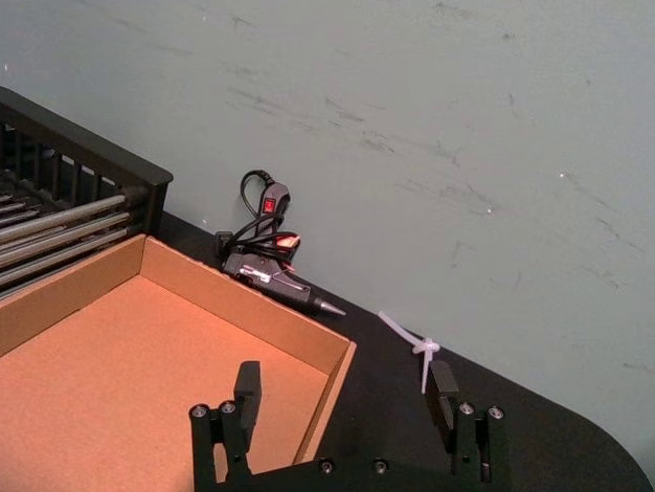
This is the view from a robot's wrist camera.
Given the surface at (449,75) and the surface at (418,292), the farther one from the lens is the surface at (418,292).
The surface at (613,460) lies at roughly 0.371 meters from the camera.
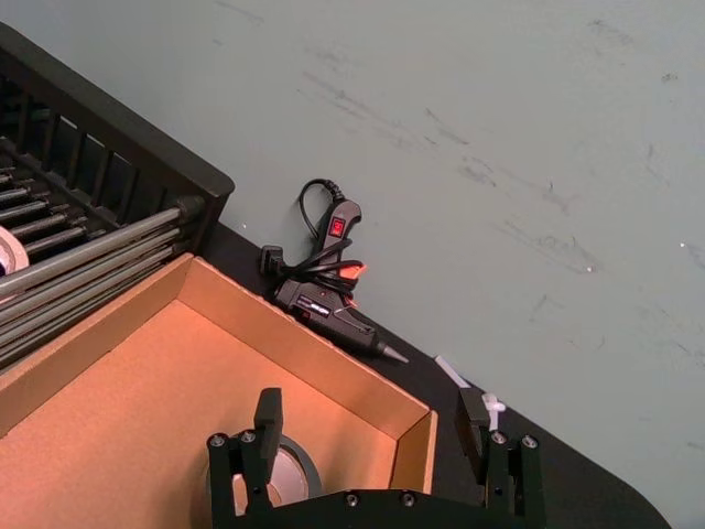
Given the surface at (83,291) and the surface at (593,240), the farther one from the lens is the surface at (593,240).
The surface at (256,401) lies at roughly 0.276 meters from the camera.
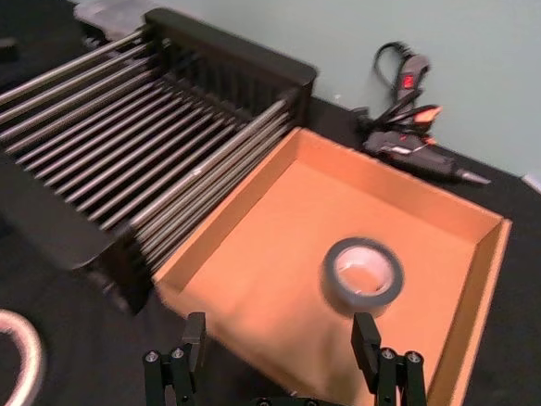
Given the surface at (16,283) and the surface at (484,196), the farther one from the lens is the surface at (484,196).
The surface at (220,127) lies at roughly 0.403 meters from the camera.
